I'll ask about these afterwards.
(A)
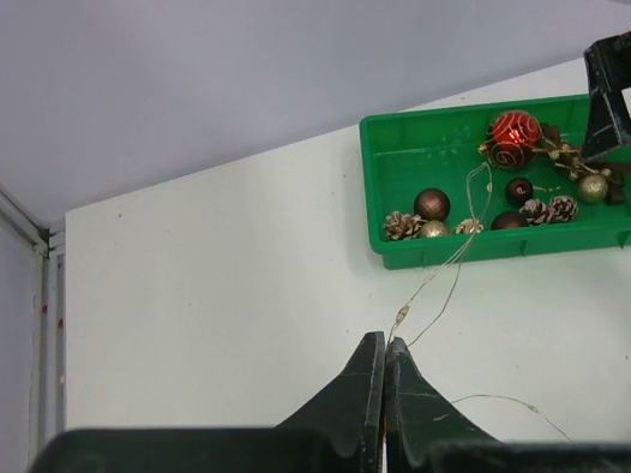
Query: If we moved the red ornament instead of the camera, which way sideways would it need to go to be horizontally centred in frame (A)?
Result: left
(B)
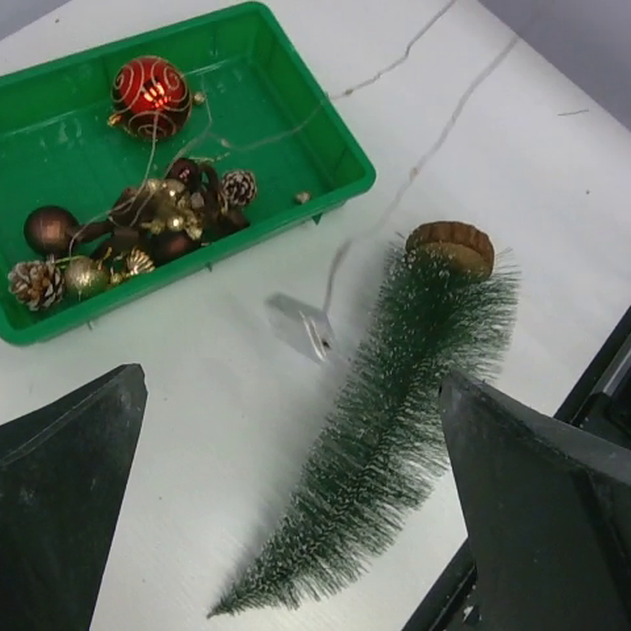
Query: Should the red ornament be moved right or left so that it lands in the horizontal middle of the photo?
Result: right
